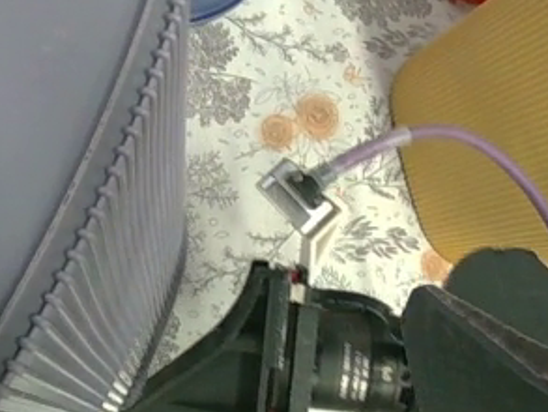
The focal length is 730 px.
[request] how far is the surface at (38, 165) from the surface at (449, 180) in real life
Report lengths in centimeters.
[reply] Approx. 46.3 cm.
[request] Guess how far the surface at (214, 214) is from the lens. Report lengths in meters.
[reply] Approx. 0.547 m.
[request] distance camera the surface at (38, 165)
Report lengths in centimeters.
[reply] Approx. 15.9 cm.
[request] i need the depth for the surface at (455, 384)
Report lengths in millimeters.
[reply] Approx. 124 mm.
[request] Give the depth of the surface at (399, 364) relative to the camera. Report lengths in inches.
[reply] Approx. 15.3 in.
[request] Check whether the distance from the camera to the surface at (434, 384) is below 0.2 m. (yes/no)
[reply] Yes.
